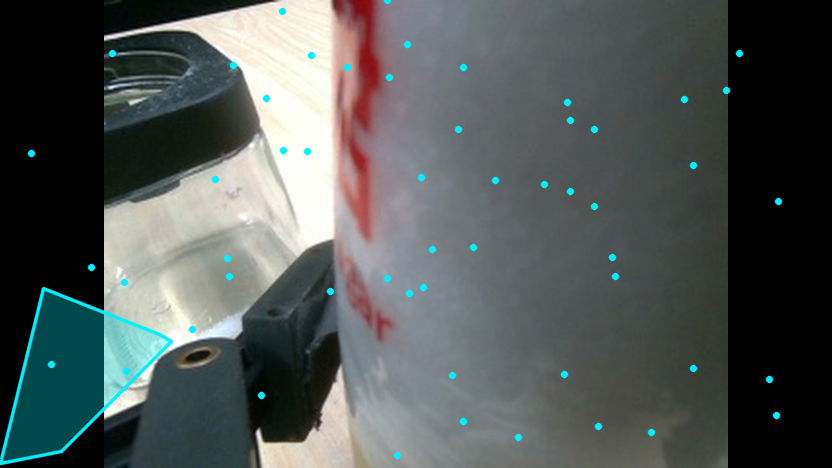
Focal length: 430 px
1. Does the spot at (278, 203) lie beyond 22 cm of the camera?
No.
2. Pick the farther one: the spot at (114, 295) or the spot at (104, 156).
The spot at (114, 295).
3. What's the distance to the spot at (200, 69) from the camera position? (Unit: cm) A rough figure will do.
~12 cm.
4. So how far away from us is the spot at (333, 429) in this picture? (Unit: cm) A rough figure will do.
~13 cm.
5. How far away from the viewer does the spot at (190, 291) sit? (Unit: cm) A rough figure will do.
~14 cm.
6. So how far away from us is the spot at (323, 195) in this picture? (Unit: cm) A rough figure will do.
~22 cm.
